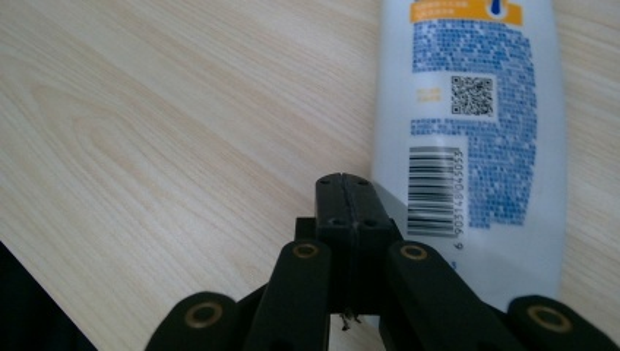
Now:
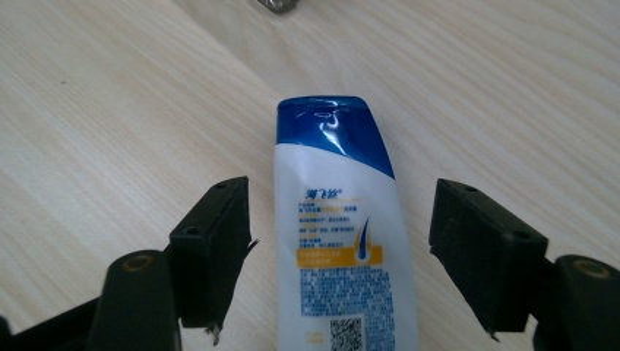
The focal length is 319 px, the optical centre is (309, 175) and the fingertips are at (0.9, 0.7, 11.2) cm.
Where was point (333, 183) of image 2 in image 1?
out of view
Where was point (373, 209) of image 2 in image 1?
out of view
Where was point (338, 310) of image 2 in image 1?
[462, 66]
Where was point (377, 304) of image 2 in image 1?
[514, 70]
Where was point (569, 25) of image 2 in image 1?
out of view
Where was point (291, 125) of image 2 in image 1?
out of view
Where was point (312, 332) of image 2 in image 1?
[426, 89]
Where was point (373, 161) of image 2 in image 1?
out of view
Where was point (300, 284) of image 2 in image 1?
[413, 39]
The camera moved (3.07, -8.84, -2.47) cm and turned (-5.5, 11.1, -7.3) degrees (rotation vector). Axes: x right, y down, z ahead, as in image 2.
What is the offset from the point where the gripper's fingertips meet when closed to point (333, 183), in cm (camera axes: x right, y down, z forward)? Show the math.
Match in image 1: out of view, so can't triangulate
Depth by eye: about 12.8 cm
Right of the camera = (x - centre x) * depth / focal length = (333 - 309) * 12.8 / 319 = 1.0 cm
Down from the camera = (y - centre y) * depth / focal length = (183 - 175) * 12.8 / 319 = 0.3 cm
Offset = (right, down, depth) - fingertips = (1.0, 0.3, 12.8) - (0.9, 0.7, 11.2) = (0.1, -0.4, 1.6) cm
Between the fingers? no
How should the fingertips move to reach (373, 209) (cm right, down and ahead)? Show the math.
Match in image 1: out of view, so can't triangulate
Depth by eye: about 12.9 cm
Right of the camera = (x - centre x) * depth / focal length = (373 - 309) * 12.9 / 319 = 2.6 cm
Down from the camera = (y - centre y) * depth / focal length = (209 - 175) * 12.9 / 319 = 1.4 cm
Offset = (right, down, depth) - fingertips = (2.6, 1.4, 12.9) - (0.9, 0.7, 11.2) = (1.7, 0.7, 1.7) cm
Between the fingers? maybe
